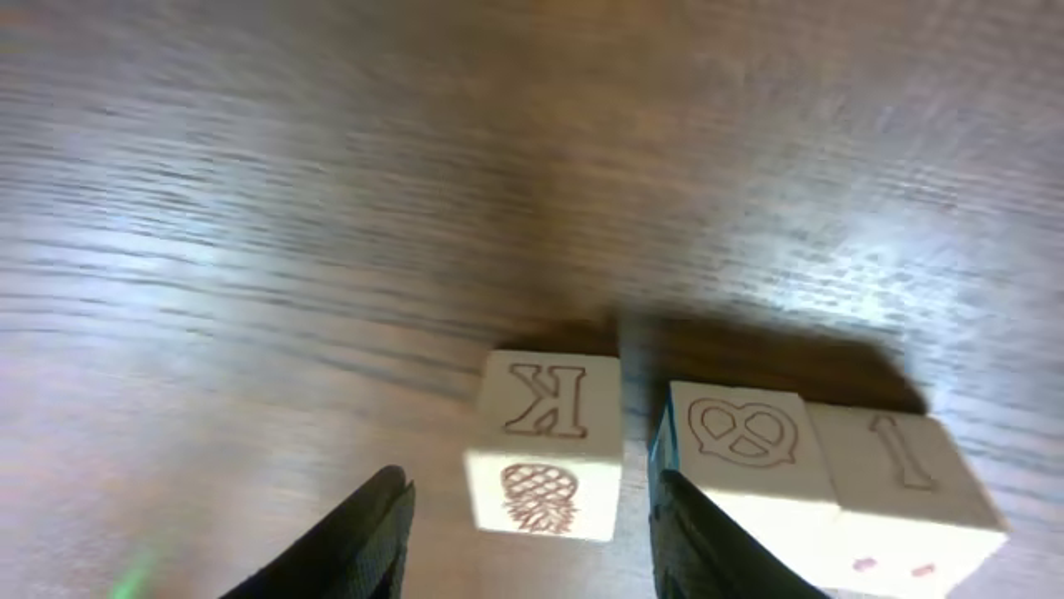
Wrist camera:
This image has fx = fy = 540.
the K-and-pineapple block at <546, 441> span across: 28 millimeters
spatial distance the K-and-pineapple block at <546, 441> to the pretzel block at <750, 448>: 42 millimeters
